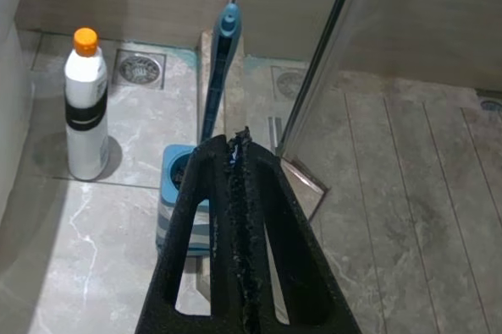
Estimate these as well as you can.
**Question:** What distance separates the slim white cleaner at (87, 109) from the floor tiles at (74, 274) in metres?
**Answer:** About 0.245 m apart.

**Question:** How wide must the gripper open to fit around the slim white cleaner at (87, 109) in metres?
**Answer:** Around 0.062 m, I'd say.

**Question:** Give me the range from the camera to the slim white cleaner at (87, 109). (in metres)
**Answer:** I'd say 0.785 m.

**Question:** i need the depth for the floor tiles at (74, 274)
(in metres)
**Answer:** The camera is 0.814 m from the floor tiles at (74, 274).

